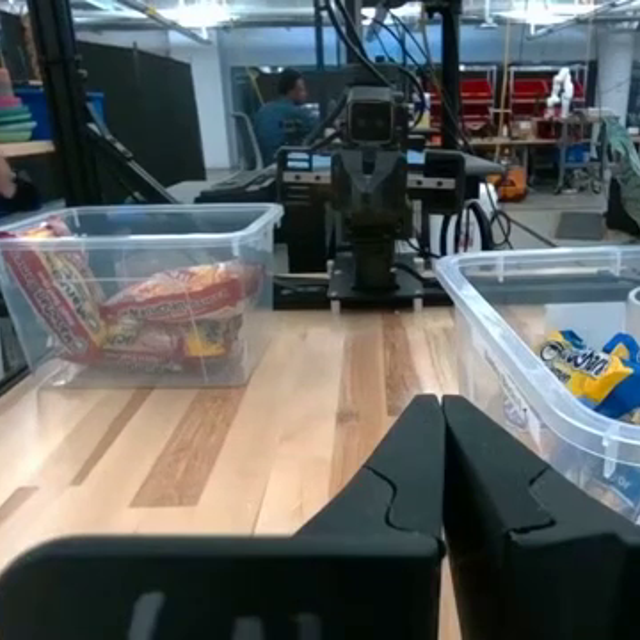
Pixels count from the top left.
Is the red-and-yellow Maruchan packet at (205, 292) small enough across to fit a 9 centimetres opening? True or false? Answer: True.
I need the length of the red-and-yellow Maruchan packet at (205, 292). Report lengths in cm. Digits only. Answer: 12.7
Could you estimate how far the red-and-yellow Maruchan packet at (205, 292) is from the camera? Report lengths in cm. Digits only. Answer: 50.8
